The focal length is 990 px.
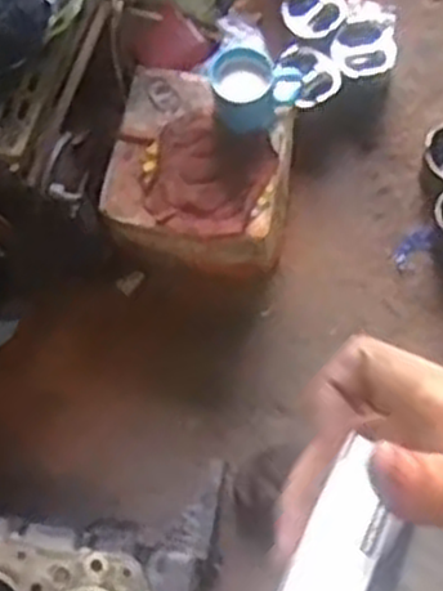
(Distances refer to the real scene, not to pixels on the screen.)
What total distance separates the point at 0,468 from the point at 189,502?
0.29 m

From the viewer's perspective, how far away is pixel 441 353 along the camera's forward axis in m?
1.34

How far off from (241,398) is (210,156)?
323 millimetres

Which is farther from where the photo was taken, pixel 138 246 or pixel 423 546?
pixel 138 246

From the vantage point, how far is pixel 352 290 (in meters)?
1.36

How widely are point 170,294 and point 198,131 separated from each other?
22.6cm

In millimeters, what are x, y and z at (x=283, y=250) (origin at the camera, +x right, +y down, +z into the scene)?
(86, -63, 1373)

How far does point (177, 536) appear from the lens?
1224 mm

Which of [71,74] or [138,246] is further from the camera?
[138,246]

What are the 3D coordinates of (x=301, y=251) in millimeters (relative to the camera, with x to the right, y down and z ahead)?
(111, -61, 1374)

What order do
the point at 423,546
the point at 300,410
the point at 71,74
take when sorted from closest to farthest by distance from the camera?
1. the point at 423,546
2. the point at 71,74
3. the point at 300,410

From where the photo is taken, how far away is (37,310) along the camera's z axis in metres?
1.33

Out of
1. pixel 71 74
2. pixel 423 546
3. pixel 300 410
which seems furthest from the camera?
pixel 300 410

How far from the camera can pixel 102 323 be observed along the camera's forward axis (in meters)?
1.34

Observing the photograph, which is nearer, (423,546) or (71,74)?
(423,546)

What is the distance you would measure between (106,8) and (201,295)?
1.332ft

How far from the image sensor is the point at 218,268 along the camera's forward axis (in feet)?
4.45

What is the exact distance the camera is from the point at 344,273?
136.8 cm

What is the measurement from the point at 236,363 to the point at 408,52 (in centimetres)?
54.2

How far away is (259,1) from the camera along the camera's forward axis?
4.985 ft

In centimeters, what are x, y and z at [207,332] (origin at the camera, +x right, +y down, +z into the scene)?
(-1.8, 4.9, 134.8)

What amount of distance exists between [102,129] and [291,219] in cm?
30.0

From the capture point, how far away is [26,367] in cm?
136.4
